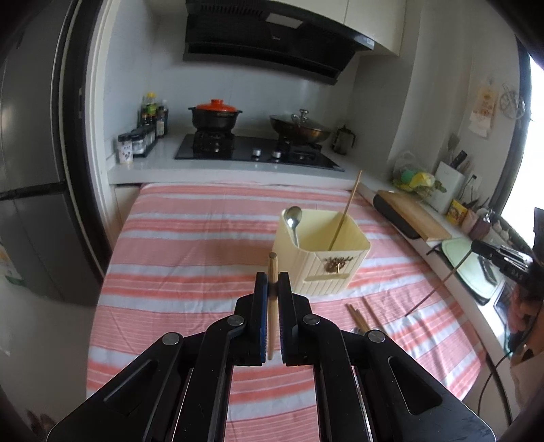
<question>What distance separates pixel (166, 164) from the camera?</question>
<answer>65 cm</answer>
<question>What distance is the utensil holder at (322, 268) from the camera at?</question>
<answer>34 cm</answer>
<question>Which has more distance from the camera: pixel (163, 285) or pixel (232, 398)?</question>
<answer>pixel (163, 285)</answer>
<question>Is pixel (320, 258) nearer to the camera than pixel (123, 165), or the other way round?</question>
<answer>pixel (320, 258)</answer>
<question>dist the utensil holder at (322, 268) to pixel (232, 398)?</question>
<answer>25 cm</answer>
